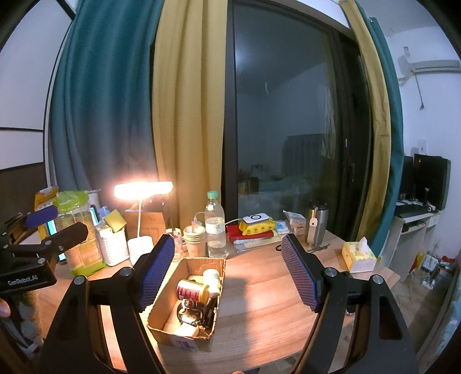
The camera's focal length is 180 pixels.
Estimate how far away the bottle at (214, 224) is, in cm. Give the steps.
True span ≈ 6.1 cm
Edges: (205, 225), (224, 224)
Span in pixels = sqrt((224 - 205)^2 + (225 - 224)^2) = 19 px
Distance = focal length * true span / span in pixels = 180 * 6.1 / 19 = 57.8 cm
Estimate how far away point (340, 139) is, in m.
1.03
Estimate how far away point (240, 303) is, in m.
0.37
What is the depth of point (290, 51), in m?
0.83
